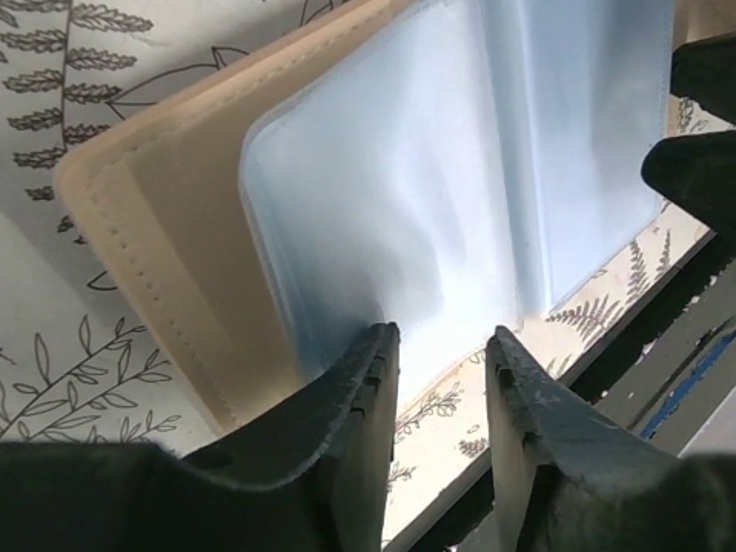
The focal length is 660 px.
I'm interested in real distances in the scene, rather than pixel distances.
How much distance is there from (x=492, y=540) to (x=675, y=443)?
147mm

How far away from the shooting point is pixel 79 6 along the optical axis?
3.56 inches

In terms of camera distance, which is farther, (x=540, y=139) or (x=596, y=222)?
(x=596, y=222)

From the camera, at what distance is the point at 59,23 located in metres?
0.090

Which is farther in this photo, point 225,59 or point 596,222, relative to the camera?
point 596,222

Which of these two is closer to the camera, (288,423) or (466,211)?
(288,423)

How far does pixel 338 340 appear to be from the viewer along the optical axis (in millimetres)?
138

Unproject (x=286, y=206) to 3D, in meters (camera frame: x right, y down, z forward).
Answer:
(-0.014, -0.012, 0.117)

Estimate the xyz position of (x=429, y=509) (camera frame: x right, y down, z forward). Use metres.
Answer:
(0.020, 0.074, 0.211)

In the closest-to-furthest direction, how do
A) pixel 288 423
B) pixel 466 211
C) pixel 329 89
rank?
pixel 288 423
pixel 329 89
pixel 466 211

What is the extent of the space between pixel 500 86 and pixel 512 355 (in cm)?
5.6

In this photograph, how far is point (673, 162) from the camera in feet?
0.464

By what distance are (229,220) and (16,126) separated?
0.110 ft

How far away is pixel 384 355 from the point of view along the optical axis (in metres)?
0.125

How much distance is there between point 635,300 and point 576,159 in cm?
10.2

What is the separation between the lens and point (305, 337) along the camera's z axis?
131 millimetres

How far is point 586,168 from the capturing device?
0.532ft

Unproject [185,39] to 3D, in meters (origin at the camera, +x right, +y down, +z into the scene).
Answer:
(-0.027, -0.035, 0.100)

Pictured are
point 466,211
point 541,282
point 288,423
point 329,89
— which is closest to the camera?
point 288,423

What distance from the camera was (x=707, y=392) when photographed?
33.5 centimetres

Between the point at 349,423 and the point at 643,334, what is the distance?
0.209 m

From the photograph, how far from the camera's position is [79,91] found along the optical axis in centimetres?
9.5

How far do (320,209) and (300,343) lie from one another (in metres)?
0.027
